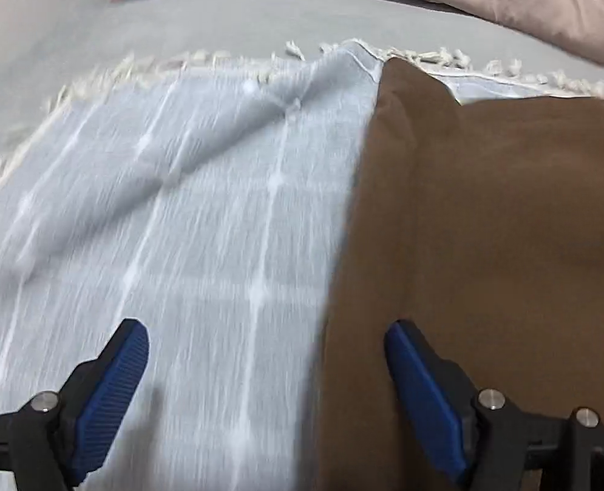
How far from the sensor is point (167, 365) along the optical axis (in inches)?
5.99

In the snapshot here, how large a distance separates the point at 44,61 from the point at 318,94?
0.362 m

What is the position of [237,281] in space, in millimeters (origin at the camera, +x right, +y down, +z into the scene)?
(-31, 17, 177)

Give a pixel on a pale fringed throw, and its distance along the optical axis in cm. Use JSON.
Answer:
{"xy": [170, 186], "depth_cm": 21.1}

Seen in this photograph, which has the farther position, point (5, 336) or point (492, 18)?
point (492, 18)

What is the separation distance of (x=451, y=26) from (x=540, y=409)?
434 millimetres

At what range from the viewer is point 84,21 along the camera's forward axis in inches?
16.58

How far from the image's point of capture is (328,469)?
0.109 metres

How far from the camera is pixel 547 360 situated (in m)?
0.132

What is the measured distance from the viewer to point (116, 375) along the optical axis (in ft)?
0.285

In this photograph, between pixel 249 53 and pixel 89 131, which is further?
pixel 249 53

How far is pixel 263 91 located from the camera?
0.248 meters

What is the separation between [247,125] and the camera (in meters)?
0.234

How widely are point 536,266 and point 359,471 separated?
0.128m

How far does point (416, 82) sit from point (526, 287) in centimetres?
16.2

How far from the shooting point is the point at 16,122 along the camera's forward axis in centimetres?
26.3

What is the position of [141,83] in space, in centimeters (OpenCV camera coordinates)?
(-13.8, -14.2, 28.3)

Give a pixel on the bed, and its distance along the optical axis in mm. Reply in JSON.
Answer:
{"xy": [182, 17], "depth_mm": 390}

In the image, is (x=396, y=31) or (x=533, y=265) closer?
(x=533, y=265)
